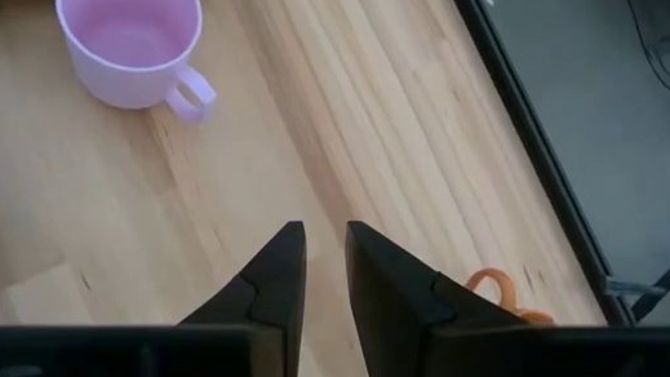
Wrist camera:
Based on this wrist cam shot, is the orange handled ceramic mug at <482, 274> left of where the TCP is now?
nope
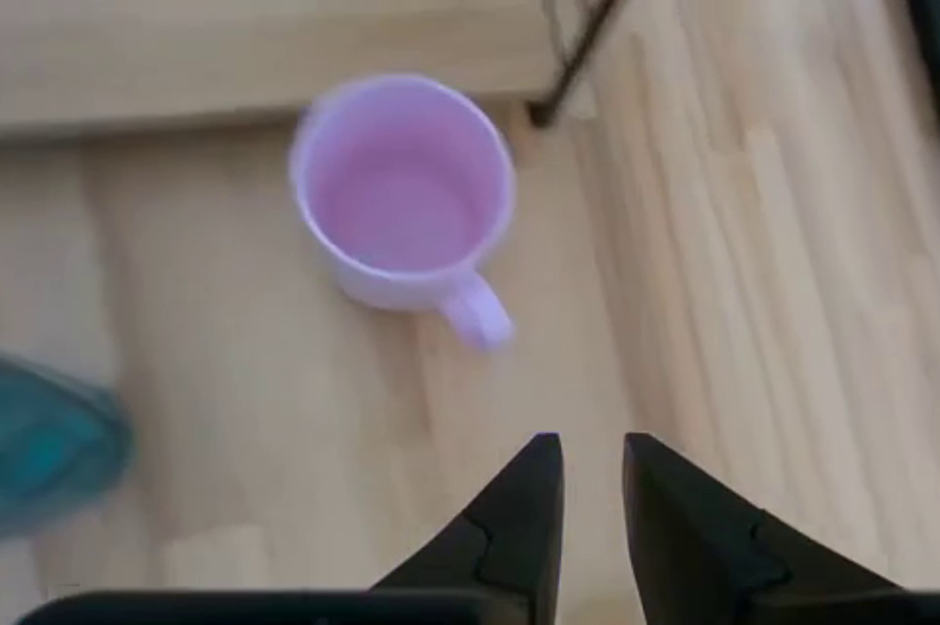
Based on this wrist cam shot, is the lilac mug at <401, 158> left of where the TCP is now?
yep
